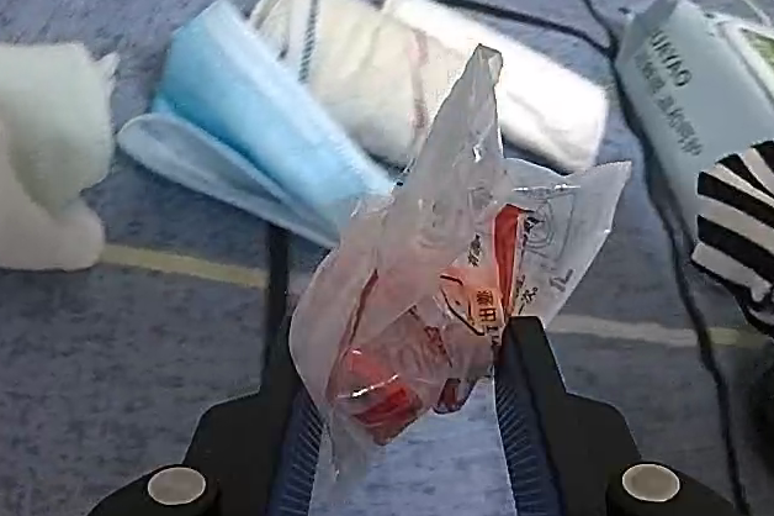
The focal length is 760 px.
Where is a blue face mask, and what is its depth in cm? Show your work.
Position in the image: (233, 129)
Edges: (200, 192), (306, 90)
Apparent size = √((306 − 200)² + (192 − 90)²) = 147 px
True size ≈ 4.3 cm
Distance = focal length × true size ÷ apparent size = 760 × 4.3 ÷ 147 = 22.2 cm
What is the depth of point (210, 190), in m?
0.216
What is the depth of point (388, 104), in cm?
24.5
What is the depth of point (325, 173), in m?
0.218
